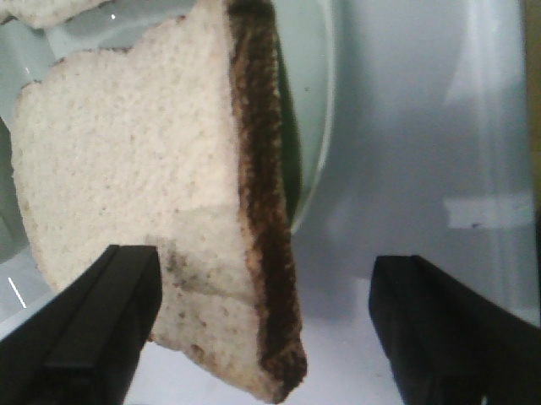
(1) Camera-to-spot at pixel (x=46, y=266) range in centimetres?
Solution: 18.0
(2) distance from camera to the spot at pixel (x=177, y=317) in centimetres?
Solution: 12.9
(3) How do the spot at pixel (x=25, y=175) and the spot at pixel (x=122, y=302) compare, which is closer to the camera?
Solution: spot at pixel (x=122, y=302)
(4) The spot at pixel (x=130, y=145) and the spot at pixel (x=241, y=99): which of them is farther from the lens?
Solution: spot at pixel (x=130, y=145)
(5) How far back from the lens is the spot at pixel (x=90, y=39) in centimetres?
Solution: 16.1
